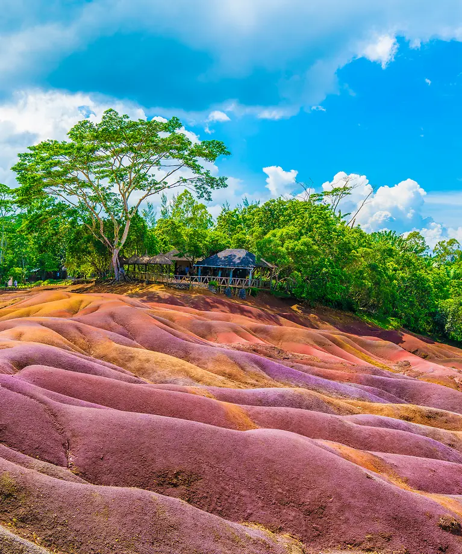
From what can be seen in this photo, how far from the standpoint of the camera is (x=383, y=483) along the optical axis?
11.7m

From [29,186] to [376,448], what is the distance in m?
42.0

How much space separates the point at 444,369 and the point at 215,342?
67.9 ft

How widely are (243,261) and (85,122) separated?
78.2ft

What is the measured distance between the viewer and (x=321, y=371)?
26234 millimetres

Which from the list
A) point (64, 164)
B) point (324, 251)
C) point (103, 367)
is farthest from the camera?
point (324, 251)

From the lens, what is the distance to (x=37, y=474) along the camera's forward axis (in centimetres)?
863

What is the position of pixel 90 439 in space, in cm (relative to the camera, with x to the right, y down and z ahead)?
(-387, 446, 1086)

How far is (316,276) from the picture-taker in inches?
2034

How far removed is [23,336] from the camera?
20.1 m

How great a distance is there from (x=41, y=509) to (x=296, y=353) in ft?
84.5

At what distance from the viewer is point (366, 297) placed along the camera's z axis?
56281 mm

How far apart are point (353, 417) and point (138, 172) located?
37930 mm

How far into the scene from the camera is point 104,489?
8844mm

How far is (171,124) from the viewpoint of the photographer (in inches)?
1708

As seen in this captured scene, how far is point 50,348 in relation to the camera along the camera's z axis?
1727 centimetres

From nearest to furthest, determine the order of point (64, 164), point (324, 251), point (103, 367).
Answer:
point (103, 367) < point (64, 164) < point (324, 251)

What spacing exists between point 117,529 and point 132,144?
41.2 metres

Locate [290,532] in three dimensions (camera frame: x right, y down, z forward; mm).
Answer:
(1503, 6429, 9969)

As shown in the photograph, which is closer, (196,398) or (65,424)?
(65,424)

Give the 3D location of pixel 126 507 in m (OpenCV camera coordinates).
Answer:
(-2.22, 4.91, 8.43)
